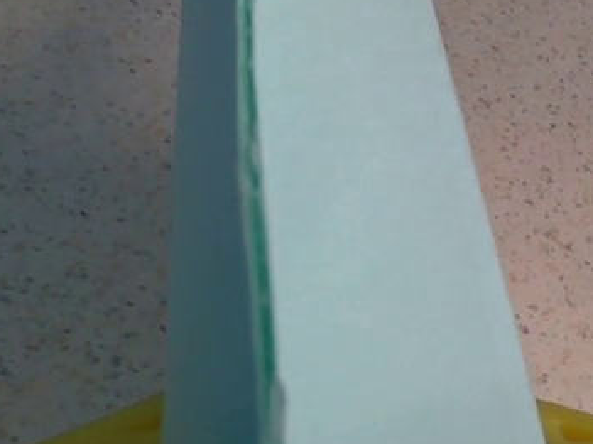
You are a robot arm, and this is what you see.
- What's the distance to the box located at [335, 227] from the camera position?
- Relative to the camera, the box located at [335, 227] sits at a depth of 2.6 in.
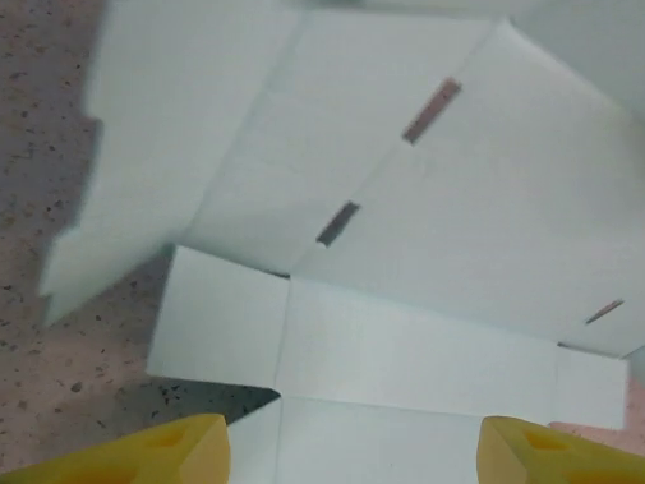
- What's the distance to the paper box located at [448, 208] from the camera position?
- Relative to the camera, the paper box located at [448, 208] sits at a depth of 6.1 in.
